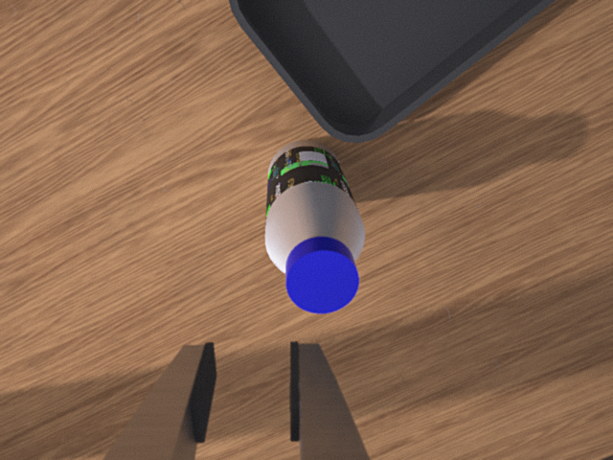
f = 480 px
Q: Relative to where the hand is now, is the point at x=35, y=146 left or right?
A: The point at x=35, y=146 lies to the gripper's left.
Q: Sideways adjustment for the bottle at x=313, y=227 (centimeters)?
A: I need to move sideways to line up with the bottle at x=313, y=227, and the move is 2.1 centimeters to the right.
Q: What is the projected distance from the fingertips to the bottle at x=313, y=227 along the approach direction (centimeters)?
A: Projected onto the approach axis, the distance from the fingertips to the bottle at x=313, y=227 comes to 8.0 centimeters.
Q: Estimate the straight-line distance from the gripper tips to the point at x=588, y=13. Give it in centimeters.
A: Distance from the claw tips to the point at x=588, y=13 is estimated at 28.8 centimeters.
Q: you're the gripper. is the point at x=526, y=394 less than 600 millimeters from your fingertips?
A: yes
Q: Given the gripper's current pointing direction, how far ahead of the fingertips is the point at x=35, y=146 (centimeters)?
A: For the fingertips to be even with the point at x=35, y=146, the arm must advance 19.0 centimeters.
